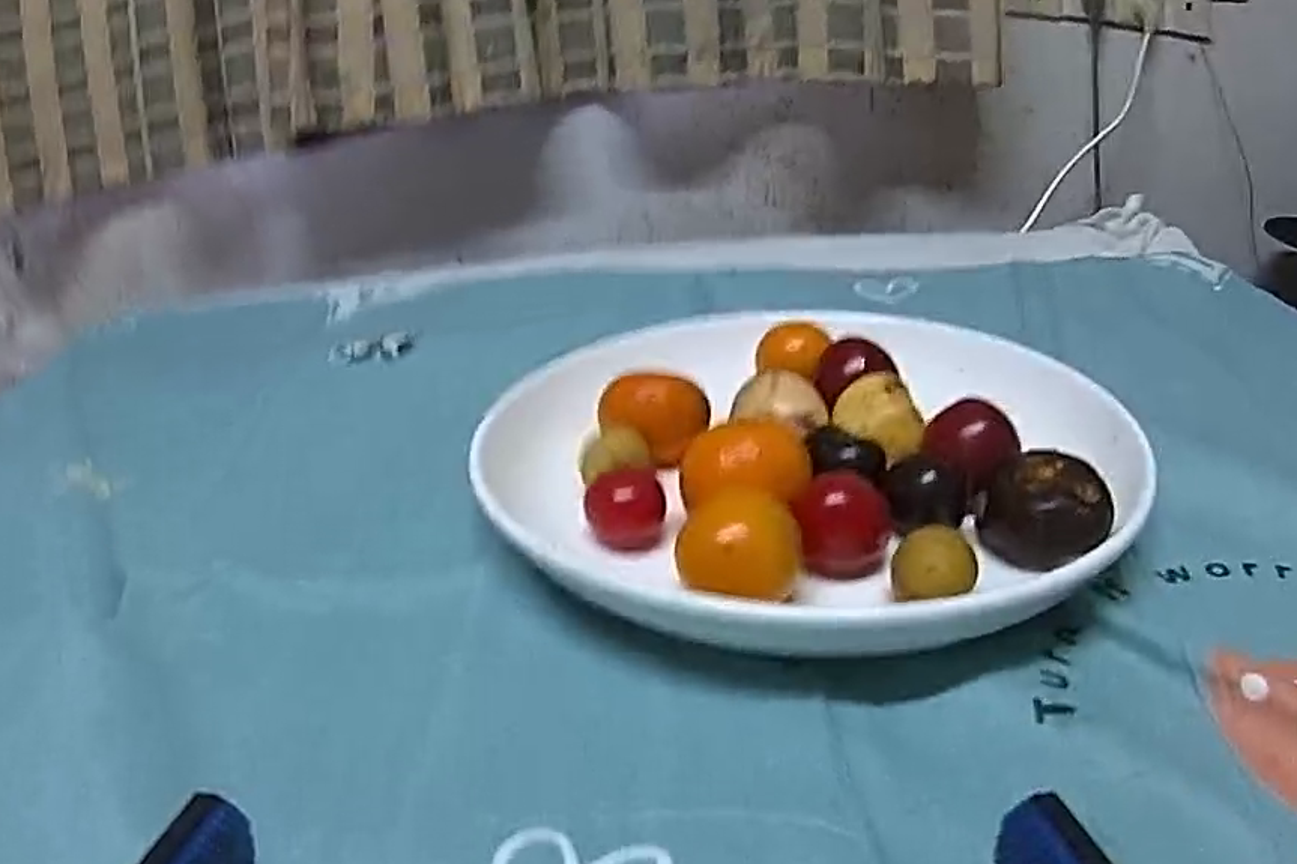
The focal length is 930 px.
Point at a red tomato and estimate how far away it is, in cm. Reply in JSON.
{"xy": [842, 514], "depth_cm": 28.4}
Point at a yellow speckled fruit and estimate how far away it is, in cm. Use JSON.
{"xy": [875, 406], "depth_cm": 33.5}
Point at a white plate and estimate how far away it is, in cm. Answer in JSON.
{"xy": [525, 447], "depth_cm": 36.4}
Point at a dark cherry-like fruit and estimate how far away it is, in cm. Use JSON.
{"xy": [1051, 508], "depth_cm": 27.3}
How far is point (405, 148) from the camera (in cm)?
104.3
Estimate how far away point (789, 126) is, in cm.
105.2
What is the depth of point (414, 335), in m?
0.525
